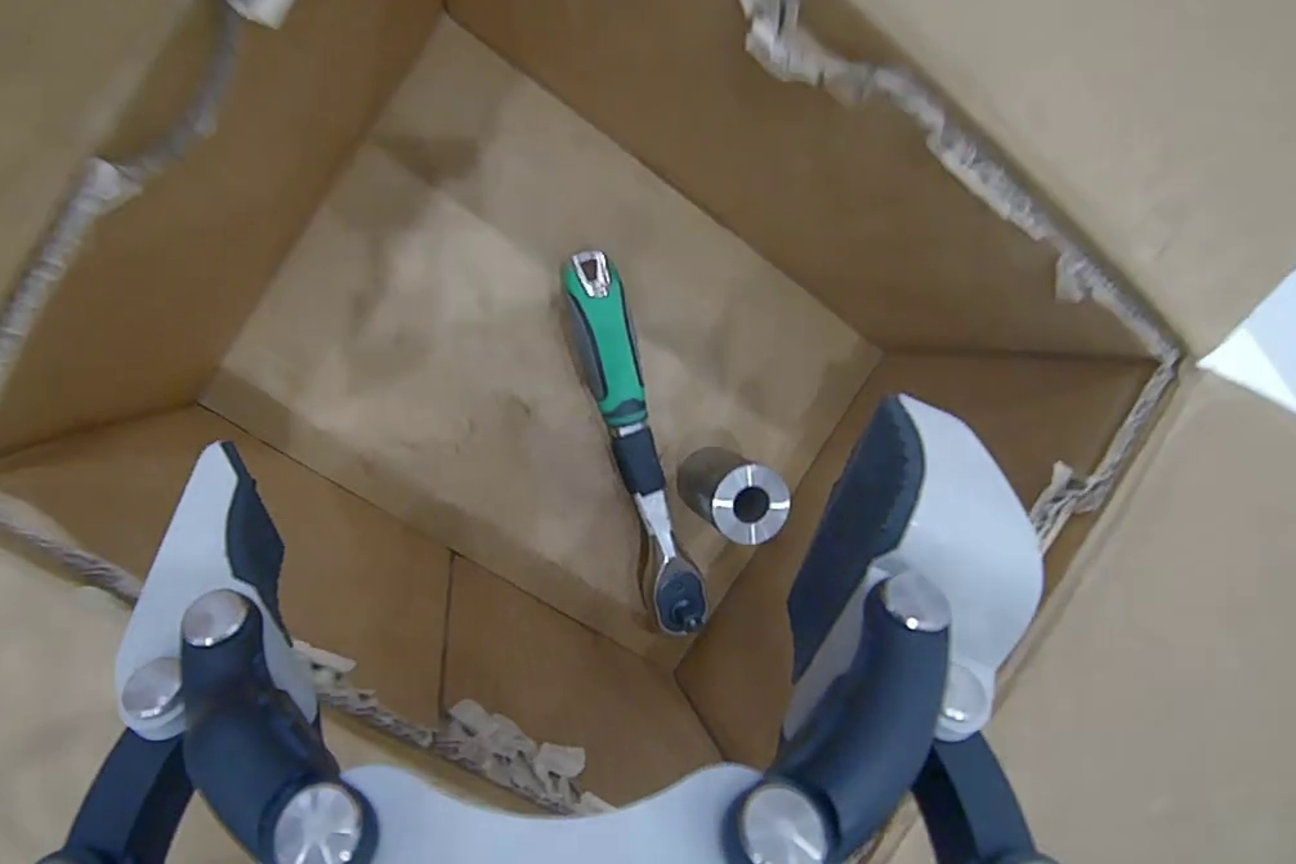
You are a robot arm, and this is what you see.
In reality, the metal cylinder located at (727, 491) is 35 millimetres wide.
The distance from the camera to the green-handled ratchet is 295 millimetres.
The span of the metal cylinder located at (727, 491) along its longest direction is 59 millimetres.
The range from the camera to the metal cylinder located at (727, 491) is 290 millimetres.
